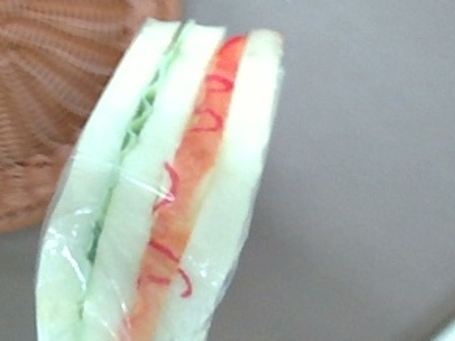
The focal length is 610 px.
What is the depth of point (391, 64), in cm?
40.0
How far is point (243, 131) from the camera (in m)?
0.161
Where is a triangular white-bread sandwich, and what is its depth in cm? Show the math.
Pixel: (145, 232)
Edges: (41, 254), (214, 306)
Span in pixels = √((214 − 41)² + (306 − 254)²) = 181 px
Physical span ≈ 4.5 cm
Depth = focal length × physical span ÷ span in pixels = 610 × 4.5 ÷ 181 = 15.2 cm
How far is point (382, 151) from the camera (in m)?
0.412
